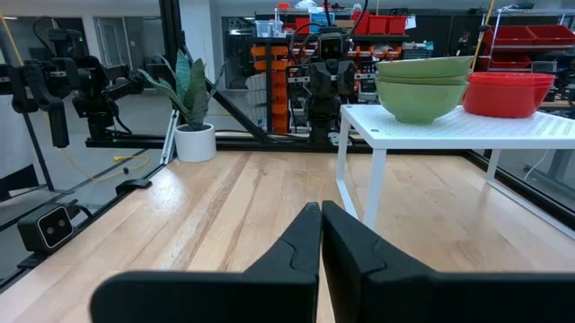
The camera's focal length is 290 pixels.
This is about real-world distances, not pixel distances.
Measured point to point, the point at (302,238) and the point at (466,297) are forty-three millimetres apart.
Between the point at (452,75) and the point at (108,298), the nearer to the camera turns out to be the point at (108,298).
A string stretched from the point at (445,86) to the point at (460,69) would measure twenty-nine millimetres.
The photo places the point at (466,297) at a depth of thirty-four millimetres.
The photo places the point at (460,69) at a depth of three hundred ninety-seven millimetres.
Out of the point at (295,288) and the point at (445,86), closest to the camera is the point at (295,288).
